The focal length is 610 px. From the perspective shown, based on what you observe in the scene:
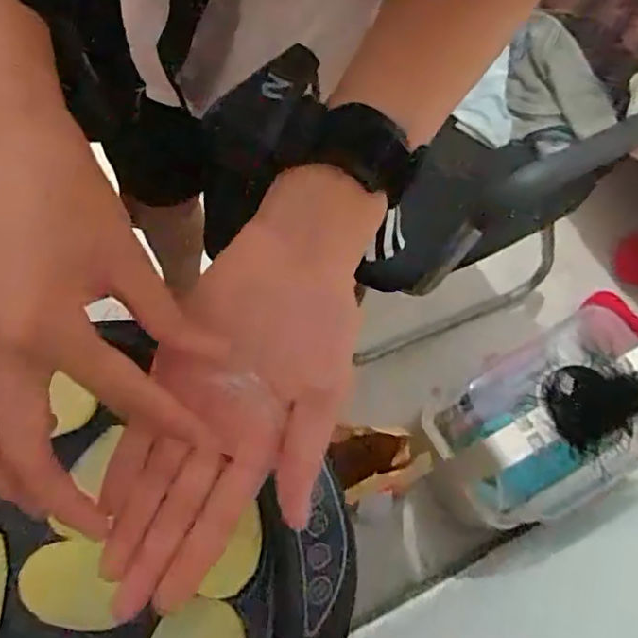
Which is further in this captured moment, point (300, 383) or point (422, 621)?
point (422, 621)

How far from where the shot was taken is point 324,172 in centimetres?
27.6

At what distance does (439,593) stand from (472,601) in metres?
0.051

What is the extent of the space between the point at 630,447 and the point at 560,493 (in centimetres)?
12.2

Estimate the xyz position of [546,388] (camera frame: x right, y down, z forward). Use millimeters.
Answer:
(309, 92, 919)

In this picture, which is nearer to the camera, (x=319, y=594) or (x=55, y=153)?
(x=55, y=153)

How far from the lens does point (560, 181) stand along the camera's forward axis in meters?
0.925

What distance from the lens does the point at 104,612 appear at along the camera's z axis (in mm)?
357

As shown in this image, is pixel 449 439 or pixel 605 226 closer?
pixel 449 439

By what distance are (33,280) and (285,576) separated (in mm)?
264

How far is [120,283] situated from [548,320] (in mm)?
1228

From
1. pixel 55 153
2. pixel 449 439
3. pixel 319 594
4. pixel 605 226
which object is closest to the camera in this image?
pixel 55 153

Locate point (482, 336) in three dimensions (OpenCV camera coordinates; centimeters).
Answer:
(33.8, 3.1, 137.6)

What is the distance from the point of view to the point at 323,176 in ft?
0.899

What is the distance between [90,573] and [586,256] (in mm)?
1258

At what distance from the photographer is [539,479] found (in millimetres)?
963

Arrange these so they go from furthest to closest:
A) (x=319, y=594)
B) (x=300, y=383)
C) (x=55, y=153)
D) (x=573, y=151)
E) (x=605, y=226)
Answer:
1. (x=605, y=226)
2. (x=573, y=151)
3. (x=319, y=594)
4. (x=300, y=383)
5. (x=55, y=153)

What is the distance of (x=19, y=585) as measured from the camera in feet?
1.181

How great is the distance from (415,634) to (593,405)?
45.9 cm

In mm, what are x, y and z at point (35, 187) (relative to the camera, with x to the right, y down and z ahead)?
(-105, -49, 207)

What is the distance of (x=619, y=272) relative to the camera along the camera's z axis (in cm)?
136.6

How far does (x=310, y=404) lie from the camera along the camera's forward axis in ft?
0.831

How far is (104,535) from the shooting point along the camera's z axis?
0.756 feet
